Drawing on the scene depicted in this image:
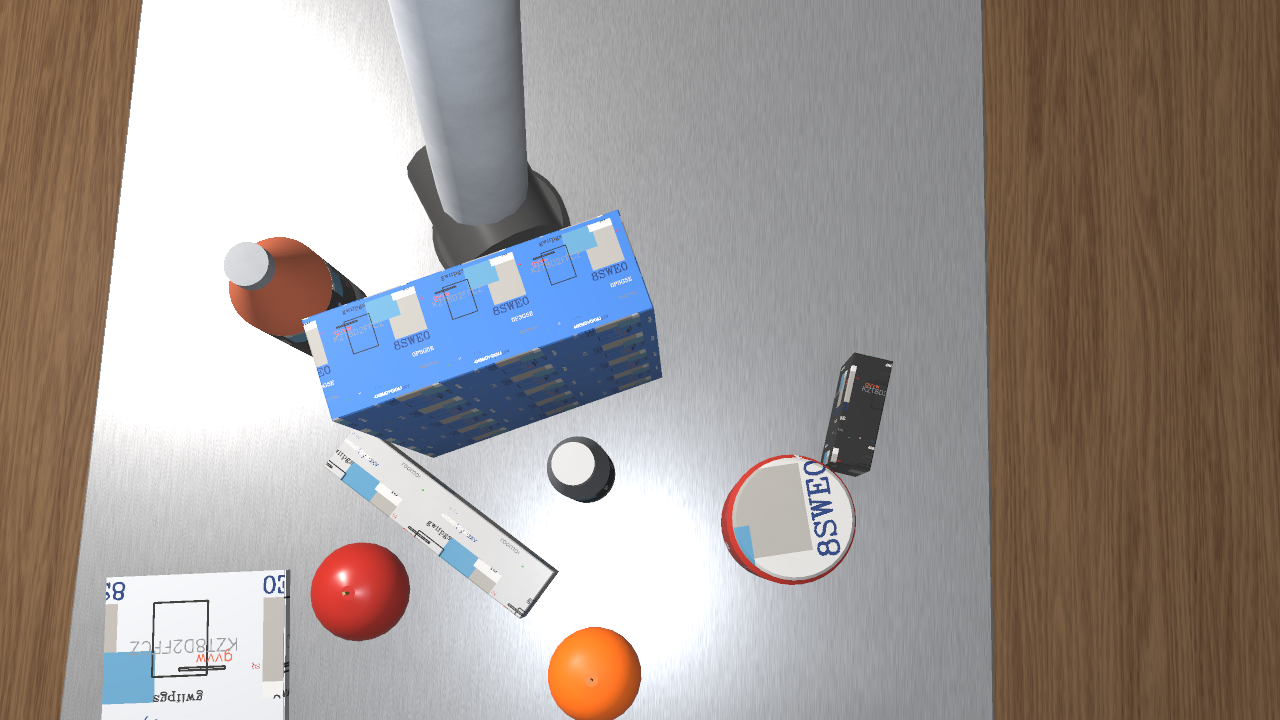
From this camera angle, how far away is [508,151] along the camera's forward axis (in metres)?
0.685

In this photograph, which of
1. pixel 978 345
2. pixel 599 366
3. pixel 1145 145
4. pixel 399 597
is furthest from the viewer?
pixel 1145 145

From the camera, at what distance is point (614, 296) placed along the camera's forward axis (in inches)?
25.46

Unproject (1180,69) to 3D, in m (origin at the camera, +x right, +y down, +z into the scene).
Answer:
(0.826, -0.444, 1.724)

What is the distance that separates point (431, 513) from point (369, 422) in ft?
0.641

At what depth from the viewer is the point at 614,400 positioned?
0.904 meters

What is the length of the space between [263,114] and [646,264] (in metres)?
0.351

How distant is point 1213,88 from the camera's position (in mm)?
1717

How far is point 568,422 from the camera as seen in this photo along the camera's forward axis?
90.3 cm

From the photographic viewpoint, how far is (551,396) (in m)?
0.813

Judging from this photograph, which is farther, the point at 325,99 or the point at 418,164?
the point at 325,99

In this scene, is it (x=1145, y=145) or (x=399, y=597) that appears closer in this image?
(x=399, y=597)

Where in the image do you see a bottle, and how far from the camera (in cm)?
(581, 469), 78.0 cm

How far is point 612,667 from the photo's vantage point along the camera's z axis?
2.662ft

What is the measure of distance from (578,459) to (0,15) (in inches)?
61.31

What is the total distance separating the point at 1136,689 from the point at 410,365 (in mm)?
1327

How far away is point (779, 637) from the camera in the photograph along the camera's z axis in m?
0.869

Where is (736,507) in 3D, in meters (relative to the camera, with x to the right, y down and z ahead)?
(0.064, 0.098, 0.747)
